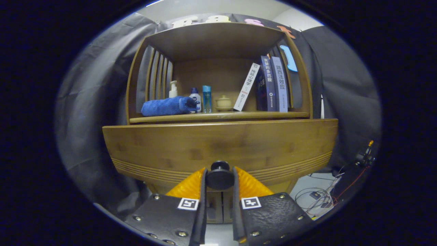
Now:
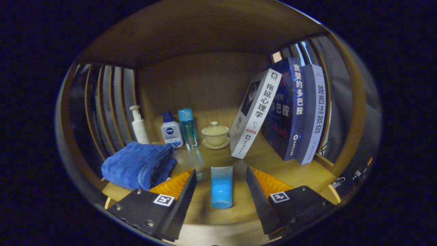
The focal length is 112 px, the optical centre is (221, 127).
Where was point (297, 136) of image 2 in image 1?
[271, 93]
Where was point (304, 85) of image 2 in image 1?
[270, 67]
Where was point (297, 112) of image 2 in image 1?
[268, 80]
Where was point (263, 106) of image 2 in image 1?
[250, 80]
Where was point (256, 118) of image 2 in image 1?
[247, 85]
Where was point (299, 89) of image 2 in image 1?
[267, 69]
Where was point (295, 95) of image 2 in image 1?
[265, 72]
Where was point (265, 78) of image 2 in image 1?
[250, 67]
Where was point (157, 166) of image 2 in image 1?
[190, 100]
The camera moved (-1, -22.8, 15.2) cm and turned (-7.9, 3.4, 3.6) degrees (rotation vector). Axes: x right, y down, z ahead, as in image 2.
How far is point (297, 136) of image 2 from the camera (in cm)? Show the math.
Match in image 1: (271, 93)
Lens distortion: too large to triangulate
Depth ~ 20.3 cm
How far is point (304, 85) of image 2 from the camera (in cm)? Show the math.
Match in image 1: (270, 67)
Lens distortion: too large to triangulate
Depth ~ 16.2 cm
